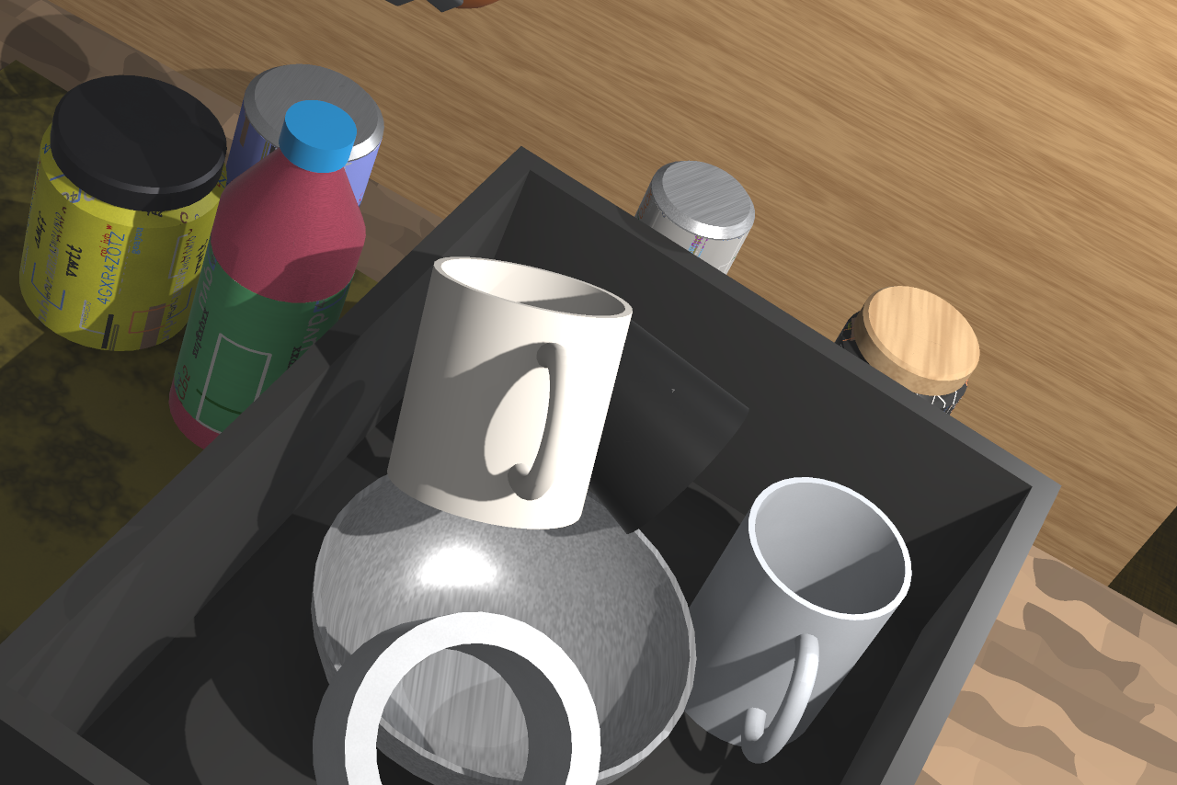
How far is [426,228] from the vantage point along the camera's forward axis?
3.513 feet

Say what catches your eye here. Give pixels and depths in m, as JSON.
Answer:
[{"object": "bowl", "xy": [523, 579], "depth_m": 0.912}, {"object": "mug", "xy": [782, 629], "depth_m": 0.846}]

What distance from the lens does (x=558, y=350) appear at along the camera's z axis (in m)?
0.750

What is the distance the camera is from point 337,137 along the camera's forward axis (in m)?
0.816

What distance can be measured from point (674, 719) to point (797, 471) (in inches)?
7.16

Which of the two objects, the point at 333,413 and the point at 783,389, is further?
the point at 783,389

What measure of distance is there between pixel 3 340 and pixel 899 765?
45.5 centimetres

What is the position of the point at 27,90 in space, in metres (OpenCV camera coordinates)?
(-0.294, -0.158, 1.040)

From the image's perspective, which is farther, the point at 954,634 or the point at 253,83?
the point at 253,83

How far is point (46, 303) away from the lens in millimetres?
923

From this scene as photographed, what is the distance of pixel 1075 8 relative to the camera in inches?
48.38

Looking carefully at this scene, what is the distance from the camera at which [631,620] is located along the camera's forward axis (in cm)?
89.6

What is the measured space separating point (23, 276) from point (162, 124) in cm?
10.6

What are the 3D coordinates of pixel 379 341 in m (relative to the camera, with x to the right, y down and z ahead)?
(-0.092, -0.022, 0.870)

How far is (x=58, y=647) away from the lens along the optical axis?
0.705m

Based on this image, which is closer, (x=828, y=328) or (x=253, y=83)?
(x=253, y=83)

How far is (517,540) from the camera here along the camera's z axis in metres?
0.912

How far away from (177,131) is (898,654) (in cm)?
42.5
